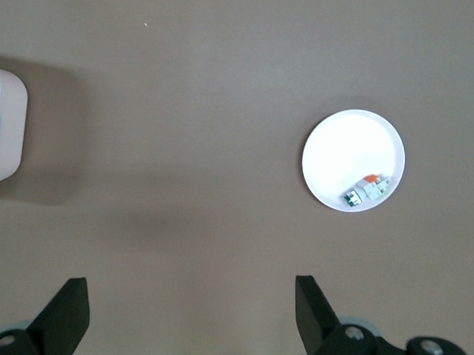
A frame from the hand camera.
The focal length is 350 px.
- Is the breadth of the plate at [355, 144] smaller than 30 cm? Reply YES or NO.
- YES
